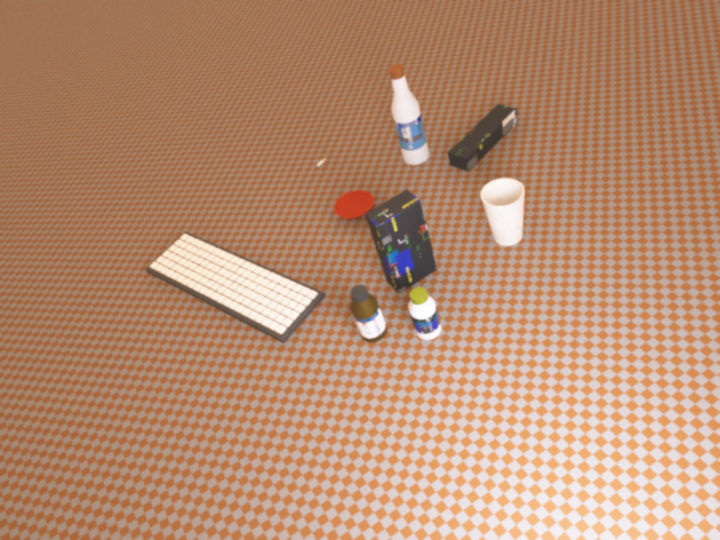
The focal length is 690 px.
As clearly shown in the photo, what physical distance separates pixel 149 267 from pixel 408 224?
0.642 metres

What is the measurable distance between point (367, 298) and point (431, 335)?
0.135 meters

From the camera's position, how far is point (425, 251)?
1.282 metres

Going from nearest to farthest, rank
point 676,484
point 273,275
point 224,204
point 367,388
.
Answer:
point 676,484 < point 367,388 < point 273,275 < point 224,204

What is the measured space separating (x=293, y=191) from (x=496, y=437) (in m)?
0.796

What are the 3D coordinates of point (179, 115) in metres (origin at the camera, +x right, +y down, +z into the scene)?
(-0.524, -0.449, 1.994)

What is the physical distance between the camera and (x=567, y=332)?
1159 millimetres

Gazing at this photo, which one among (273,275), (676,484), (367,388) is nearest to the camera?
(676,484)

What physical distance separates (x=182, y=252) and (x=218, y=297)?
19.0 cm

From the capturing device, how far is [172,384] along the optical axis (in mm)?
1297

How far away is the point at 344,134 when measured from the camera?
172.0 centimetres

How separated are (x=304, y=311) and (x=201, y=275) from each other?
0.281m

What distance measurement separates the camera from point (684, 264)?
1194 mm

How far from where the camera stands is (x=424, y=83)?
178.8 cm

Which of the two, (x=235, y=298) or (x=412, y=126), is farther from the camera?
(x=412, y=126)

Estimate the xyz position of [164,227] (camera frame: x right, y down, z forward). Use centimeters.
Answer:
(-46.6, -10.1, 163.9)

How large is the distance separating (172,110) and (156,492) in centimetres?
123.3

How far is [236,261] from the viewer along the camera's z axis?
1468 millimetres

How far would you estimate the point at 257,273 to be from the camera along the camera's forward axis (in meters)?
1.426

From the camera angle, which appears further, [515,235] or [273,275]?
[273,275]

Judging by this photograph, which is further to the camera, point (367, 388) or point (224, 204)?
point (224, 204)

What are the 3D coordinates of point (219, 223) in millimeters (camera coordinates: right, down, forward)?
(-326, -109, 1599)

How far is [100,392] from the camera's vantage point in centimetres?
132.9
